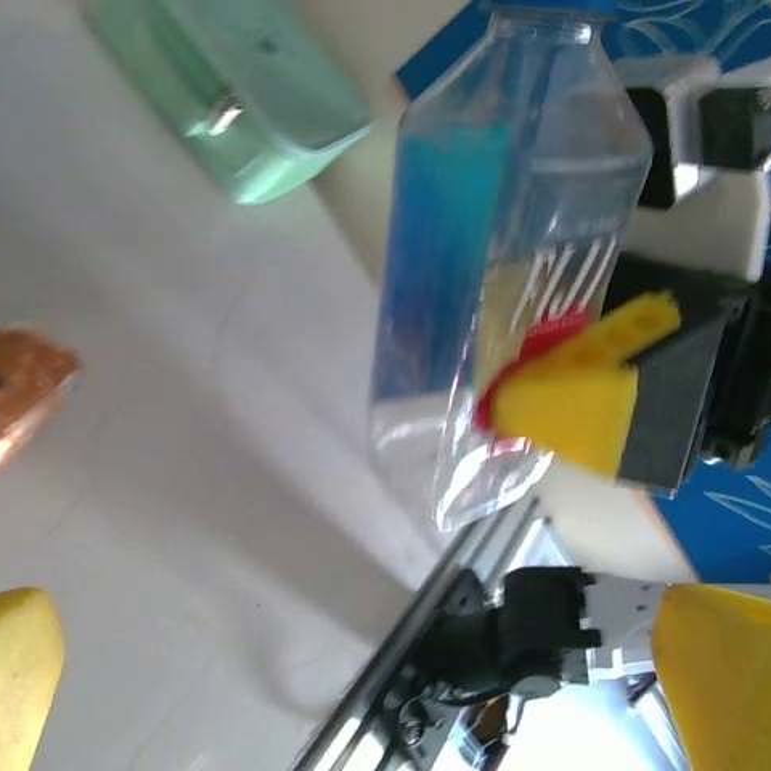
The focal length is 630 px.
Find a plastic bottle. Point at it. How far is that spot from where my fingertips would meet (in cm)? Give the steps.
Where the fingertips would meet: pixel (355, 619), depth ≈ 9.4 cm
Plastic bottle: pixel (524, 151), depth ≈ 15.0 cm
Forward = object depth - fingertip depth = 15.0 - 9.4 = 5.6 cm
Right of the fingertips ≈ 4.1 cm
Down from the fingertips ≈ -9.0 cm
Total distance = √(forward² + right² + down²) = √(5.6² + 4.1² + (-9.0)²) = 11.4 cm
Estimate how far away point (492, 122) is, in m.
0.15
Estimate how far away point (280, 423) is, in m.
0.54
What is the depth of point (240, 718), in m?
0.40
